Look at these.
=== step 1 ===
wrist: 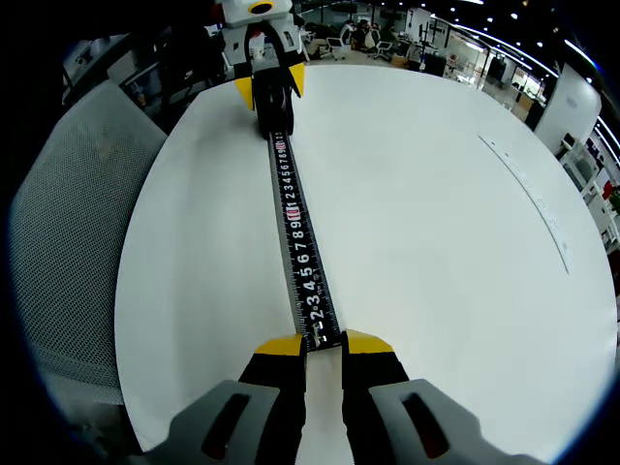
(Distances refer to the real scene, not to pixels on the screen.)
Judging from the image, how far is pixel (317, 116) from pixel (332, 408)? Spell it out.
Thirty-four centimetres.
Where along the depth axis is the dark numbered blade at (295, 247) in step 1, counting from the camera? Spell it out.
Fourteen centimetres.
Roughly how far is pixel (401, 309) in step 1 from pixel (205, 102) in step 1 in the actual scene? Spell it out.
Fifty-four centimetres.
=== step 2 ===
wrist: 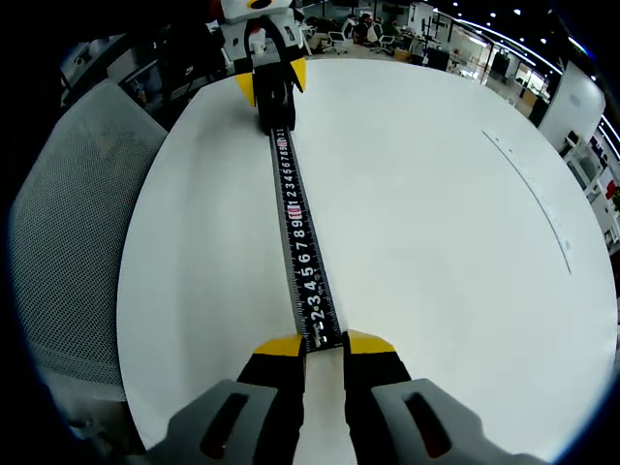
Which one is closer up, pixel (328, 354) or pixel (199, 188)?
Pixel (328, 354).
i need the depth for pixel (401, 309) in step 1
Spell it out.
Thirteen centimetres.
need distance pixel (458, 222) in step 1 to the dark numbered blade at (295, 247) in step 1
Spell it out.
Sixteen centimetres.
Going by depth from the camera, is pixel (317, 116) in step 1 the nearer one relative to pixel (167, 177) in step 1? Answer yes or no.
No.
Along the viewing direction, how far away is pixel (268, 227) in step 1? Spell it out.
Seventeen centimetres.
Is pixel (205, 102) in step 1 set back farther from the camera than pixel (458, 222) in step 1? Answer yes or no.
Yes.
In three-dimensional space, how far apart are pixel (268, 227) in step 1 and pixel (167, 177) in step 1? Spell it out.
Nineteen centimetres.
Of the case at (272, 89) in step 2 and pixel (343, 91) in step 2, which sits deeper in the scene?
Pixel (343, 91) in step 2.
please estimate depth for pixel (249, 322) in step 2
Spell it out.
Thirteen centimetres.
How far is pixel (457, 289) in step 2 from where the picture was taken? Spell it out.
Fourteen centimetres.
